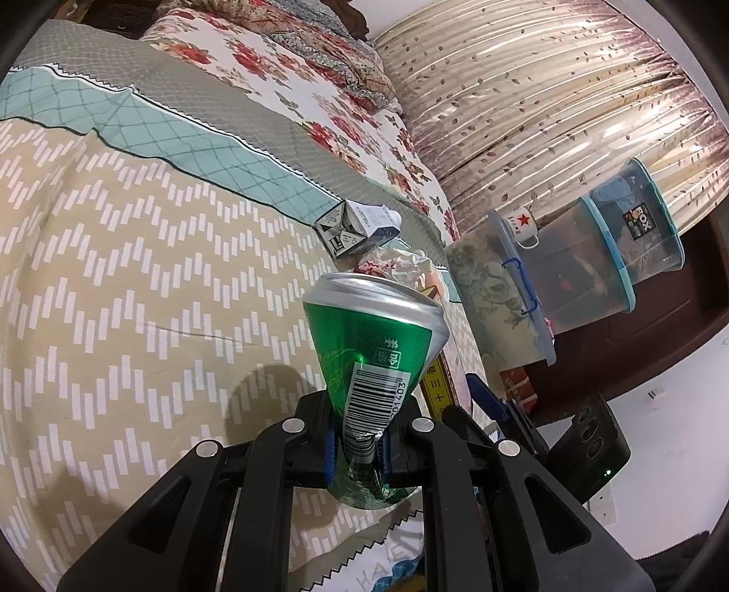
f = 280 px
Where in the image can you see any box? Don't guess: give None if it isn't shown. (359, 225)
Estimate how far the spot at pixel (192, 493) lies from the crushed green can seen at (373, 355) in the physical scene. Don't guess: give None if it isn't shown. 63 millimetres
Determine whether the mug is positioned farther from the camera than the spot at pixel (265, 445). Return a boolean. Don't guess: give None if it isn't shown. true
